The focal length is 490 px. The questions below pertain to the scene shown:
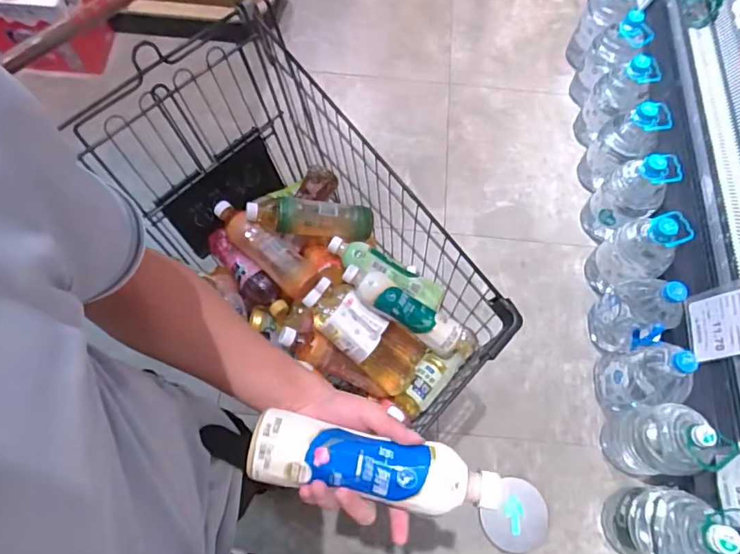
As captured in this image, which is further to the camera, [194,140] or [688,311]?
[688,311]

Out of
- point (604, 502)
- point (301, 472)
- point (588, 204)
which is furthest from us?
point (588, 204)

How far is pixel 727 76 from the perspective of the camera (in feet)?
4.890

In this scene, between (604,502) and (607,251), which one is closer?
(604,502)

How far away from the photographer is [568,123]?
1.795m

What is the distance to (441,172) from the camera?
1815 mm

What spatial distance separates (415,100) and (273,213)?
48.01 inches

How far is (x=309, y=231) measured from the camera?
0.886 meters

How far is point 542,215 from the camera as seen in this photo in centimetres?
169.4

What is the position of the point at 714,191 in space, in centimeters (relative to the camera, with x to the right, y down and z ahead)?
(108.1, -27.0, 154.6)

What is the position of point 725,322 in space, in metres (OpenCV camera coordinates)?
(0.841, 0.107, 1.166)

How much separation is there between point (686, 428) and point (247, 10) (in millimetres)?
1237

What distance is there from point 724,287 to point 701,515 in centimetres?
52.1

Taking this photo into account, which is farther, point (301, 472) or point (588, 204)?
point (588, 204)

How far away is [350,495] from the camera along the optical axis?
42.4 centimetres

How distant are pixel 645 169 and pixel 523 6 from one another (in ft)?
3.069

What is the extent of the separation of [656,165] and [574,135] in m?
0.463

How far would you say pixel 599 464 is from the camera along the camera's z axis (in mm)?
1410

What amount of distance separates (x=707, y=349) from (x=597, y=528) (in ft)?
1.878

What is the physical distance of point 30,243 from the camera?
196 mm

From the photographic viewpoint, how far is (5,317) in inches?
7.38

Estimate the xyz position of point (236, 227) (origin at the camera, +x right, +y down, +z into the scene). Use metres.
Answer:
(-0.241, -0.089, 0.888)

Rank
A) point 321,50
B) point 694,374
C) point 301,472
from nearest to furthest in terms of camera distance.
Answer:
1. point 301,472
2. point 694,374
3. point 321,50
